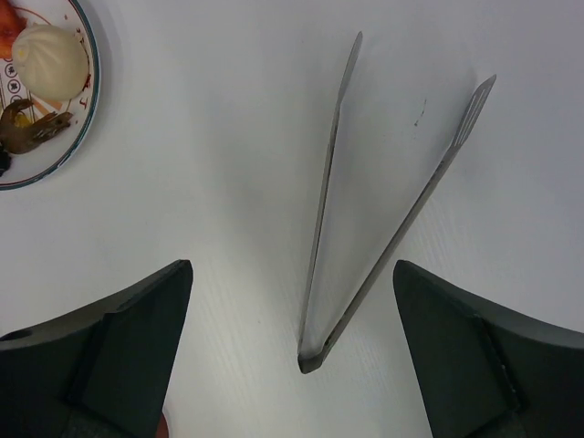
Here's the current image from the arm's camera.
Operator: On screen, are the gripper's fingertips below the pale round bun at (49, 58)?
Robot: Yes.
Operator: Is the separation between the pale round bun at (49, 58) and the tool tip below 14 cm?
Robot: No.
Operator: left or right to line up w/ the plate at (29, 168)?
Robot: Left.
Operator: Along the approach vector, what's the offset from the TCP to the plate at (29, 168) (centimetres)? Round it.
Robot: 16 cm.
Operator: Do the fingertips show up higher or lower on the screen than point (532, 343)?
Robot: Higher.
